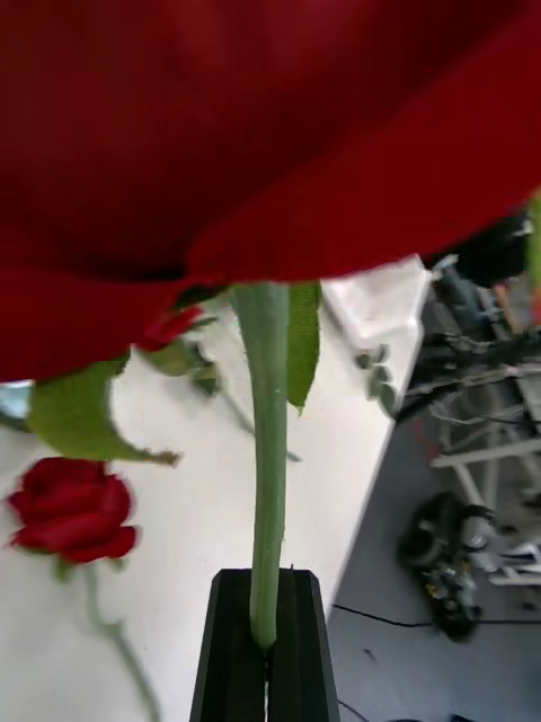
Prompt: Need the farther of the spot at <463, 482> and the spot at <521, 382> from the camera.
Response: spot at <521, 382>

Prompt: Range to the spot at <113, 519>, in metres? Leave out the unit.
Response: 0.30

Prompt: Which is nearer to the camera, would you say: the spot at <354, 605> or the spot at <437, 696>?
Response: spot at <354, 605>

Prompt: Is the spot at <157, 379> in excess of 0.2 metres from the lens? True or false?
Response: True.

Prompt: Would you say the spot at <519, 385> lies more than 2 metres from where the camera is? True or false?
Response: True.

